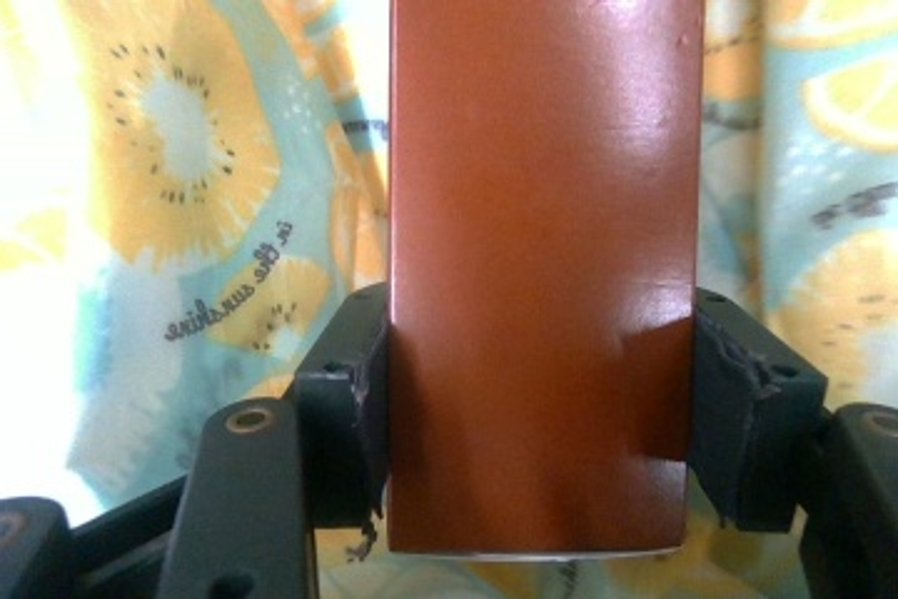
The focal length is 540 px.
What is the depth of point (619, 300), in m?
0.080
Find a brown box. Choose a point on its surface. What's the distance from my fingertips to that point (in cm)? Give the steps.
Where the fingertips would meet: pixel (520, 330), depth ≈ 11.2 cm
Brown box: pixel (545, 248), depth ≈ 7.9 cm
Ahead = object depth - fingertip depth = 7.9 - 11.2 = -3.3 cm
Right of the fingertips ≈ 0.1 cm
Down from the fingertips ≈ -1.4 cm
Distance = √(ahead² + right² + down²) = √((-3.3)² + 0.1² + (-1.4)²) = 3.6 cm
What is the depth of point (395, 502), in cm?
8.1
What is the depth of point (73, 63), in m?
0.070
